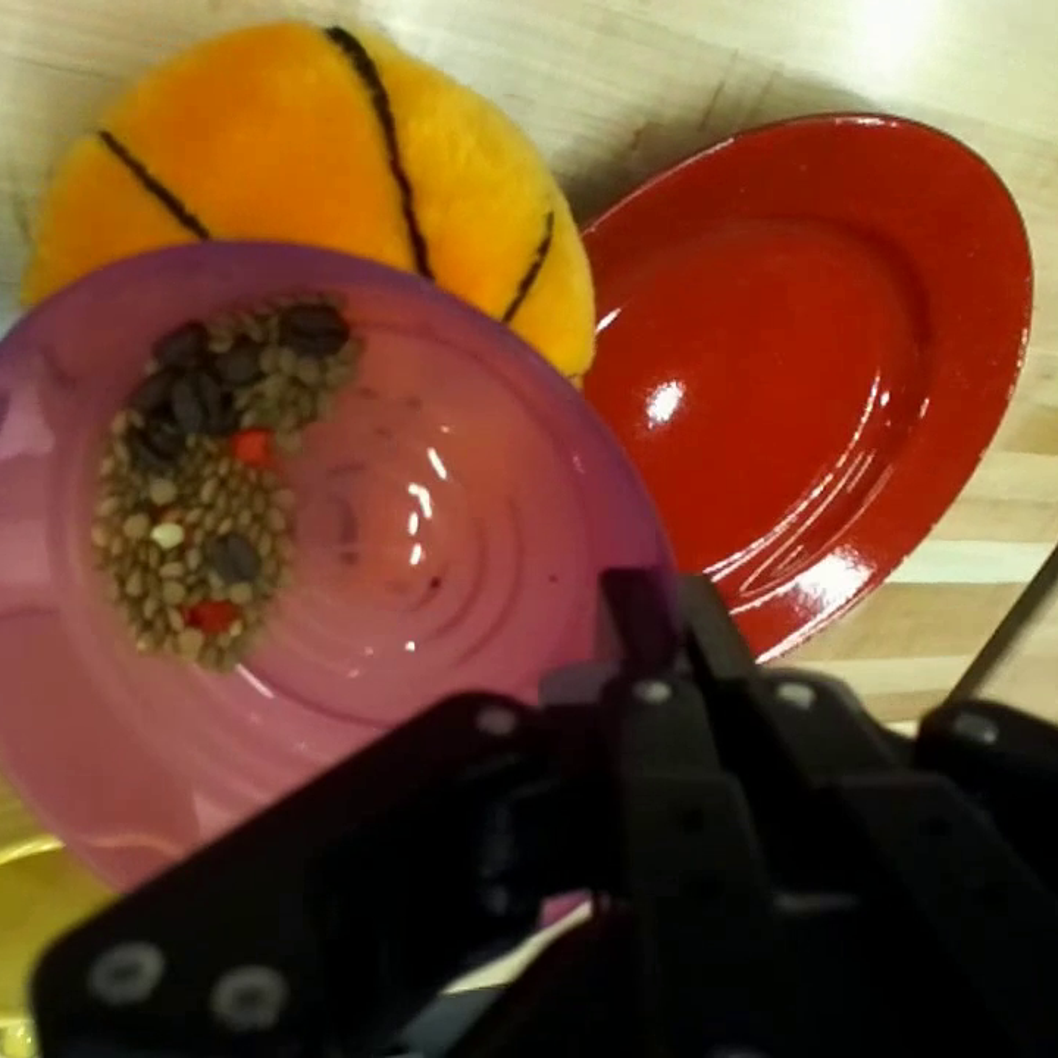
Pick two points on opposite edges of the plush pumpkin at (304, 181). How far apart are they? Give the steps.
Actual span ≈ 11.6 cm
Edges: (71, 150), (571, 217)
Span in the image = √((571 − 71)² + (217 − 150)²) = 504 px
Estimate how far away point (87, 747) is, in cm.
20.1
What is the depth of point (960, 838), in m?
0.09
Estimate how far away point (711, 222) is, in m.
0.35
